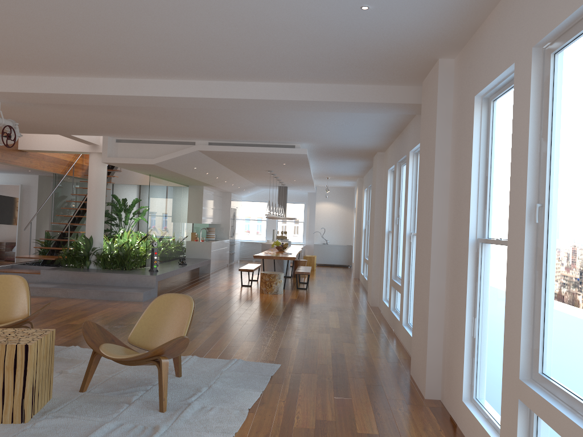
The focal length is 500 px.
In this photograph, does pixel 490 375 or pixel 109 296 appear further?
pixel 109 296

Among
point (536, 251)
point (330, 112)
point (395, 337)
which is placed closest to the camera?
point (536, 251)

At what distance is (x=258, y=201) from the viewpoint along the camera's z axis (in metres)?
18.4

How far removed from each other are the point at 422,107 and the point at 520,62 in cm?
211

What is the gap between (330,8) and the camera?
3283 millimetres

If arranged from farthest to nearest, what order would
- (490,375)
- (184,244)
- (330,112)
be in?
1. (184,244)
2. (330,112)
3. (490,375)

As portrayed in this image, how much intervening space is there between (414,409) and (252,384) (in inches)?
52.8

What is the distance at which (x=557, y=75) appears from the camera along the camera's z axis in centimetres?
244

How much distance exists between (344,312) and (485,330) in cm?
483

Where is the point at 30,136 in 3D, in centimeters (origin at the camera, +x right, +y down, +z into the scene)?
(-499, -157, 966)

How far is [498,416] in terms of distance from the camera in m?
3.02

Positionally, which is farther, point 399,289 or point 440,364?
point 399,289

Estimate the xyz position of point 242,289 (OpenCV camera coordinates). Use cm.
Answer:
(-100, 145, 1033)

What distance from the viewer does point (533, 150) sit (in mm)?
2550

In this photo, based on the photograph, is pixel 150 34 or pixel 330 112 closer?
pixel 150 34

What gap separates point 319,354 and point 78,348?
251cm

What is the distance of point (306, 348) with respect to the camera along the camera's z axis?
5634 millimetres

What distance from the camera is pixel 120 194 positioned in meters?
14.0

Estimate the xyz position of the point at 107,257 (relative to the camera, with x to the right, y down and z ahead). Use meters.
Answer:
(-3.48, 0.74, 9.54)

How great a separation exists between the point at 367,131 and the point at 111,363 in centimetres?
436

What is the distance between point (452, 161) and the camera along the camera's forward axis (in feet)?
13.3

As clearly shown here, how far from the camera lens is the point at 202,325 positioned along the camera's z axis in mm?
6605

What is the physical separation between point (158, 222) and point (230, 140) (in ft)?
11.7
